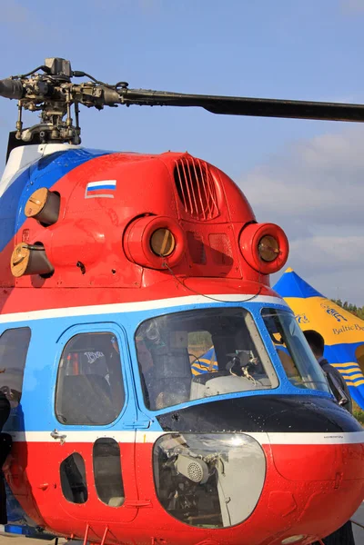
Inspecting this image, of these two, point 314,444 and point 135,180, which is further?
point 135,180

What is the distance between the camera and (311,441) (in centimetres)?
528

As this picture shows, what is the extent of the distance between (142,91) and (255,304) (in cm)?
221

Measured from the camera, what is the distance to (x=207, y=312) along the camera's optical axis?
6016 mm

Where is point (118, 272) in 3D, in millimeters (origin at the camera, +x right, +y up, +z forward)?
(-494, -4, 6312)

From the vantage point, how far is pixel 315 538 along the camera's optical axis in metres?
5.53

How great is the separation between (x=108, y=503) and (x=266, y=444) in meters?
1.26

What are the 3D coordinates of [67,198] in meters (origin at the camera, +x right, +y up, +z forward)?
(-0.96, 0.62, 6.77)

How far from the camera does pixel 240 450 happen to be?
17.3 feet

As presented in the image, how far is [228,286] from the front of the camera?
6.27m

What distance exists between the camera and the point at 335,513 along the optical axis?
5391mm

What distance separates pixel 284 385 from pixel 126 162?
7.90 feet

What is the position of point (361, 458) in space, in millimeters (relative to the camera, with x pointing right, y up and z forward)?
(1232, -1275, 5539)

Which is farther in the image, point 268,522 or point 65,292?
point 65,292

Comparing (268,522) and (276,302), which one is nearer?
(268,522)

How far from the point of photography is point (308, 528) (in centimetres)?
535

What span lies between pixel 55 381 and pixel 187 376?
1.07m

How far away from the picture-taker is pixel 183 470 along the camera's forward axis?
5.36 metres

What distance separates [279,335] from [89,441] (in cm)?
165

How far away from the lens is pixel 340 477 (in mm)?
5328

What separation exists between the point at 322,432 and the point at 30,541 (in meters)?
5.18
